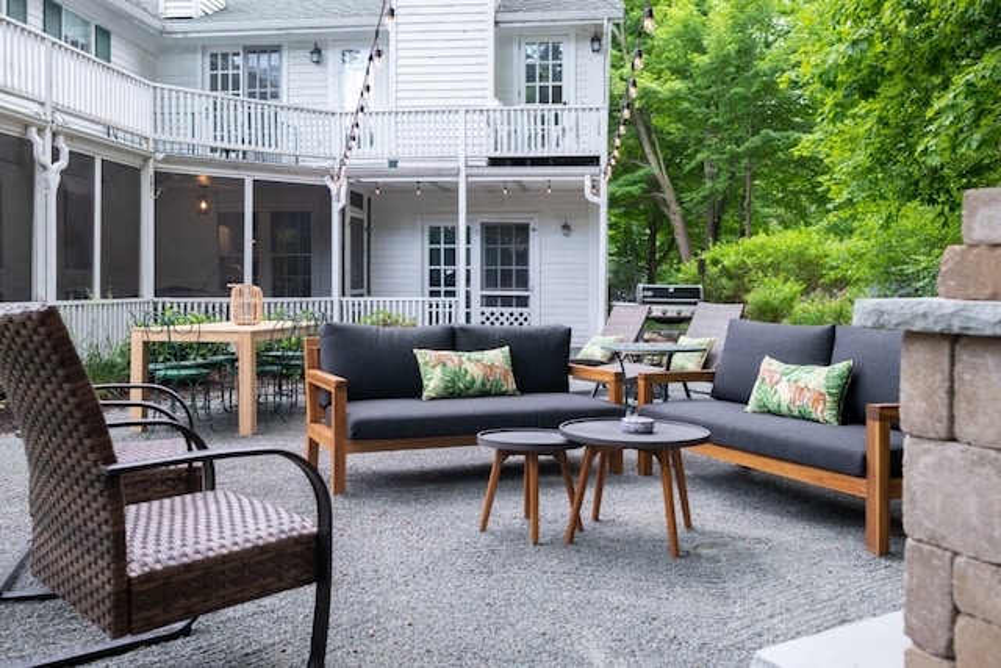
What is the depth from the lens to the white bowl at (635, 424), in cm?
370.7
